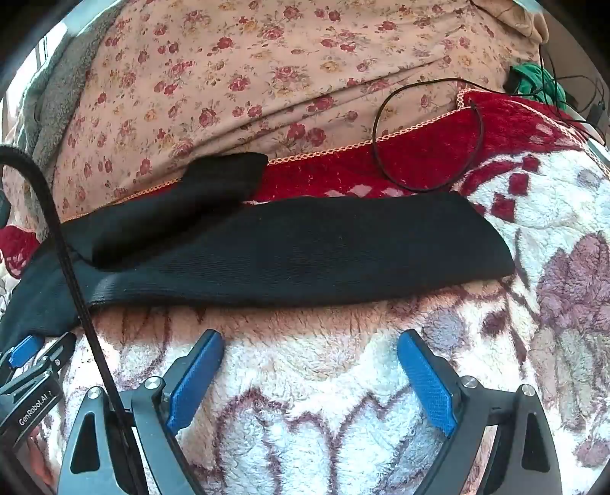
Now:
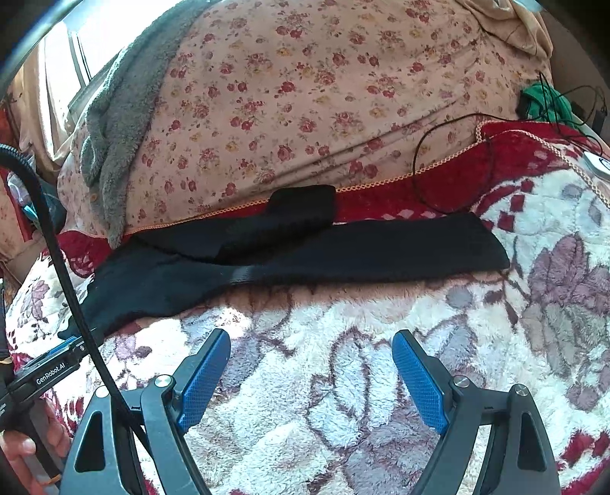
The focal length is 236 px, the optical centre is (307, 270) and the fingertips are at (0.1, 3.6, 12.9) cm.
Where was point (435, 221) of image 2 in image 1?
[402, 200]
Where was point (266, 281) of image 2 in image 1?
[136, 298]
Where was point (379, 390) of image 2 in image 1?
out of view
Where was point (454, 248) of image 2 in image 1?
[436, 244]
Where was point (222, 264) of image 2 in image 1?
[99, 269]
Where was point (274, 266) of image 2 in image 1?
[146, 273]
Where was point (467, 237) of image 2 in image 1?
[454, 225]
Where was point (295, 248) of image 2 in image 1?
[186, 244]
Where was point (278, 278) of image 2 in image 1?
[148, 294]
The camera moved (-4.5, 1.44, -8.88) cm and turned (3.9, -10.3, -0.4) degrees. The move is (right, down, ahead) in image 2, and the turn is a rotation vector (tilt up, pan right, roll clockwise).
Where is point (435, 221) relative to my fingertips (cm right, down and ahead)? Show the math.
Same point in image 1: (402, 200)
Lens distortion: too large to triangulate
Estimated depth ≈ 24.2 cm
Right of the camera ≈ 14.9 cm
Down from the camera ≈ -5.8 cm
From the fingertips = (right, down, depth) - fingertips = (14.9, -5.8, 24.2) - (0.1, 3.6, 12.9) = (14.8, -9.4, 11.3) cm
Would closing now pinch that exact spot? no
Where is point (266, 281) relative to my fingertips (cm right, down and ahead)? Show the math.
Same point in image 1: (136, 298)
Lens distortion: too large to triangulate
Estimated depth ≈ 21.0 cm
Right of the camera = (x - centre x) * depth / focal length = (266 - 307) * 21.0 / 236 = -3.6 cm
Down from the camera = (y - centre y) * depth / focal length = (281 - 270) * 21.0 / 236 = 1.0 cm
From the fingertips = (right, down, depth) - fingertips = (-3.6, 1.0, 21.0) - (0.1, 3.6, 12.9) = (-3.7, -2.6, 8.1) cm
Would closing now pinch that exact spot? no
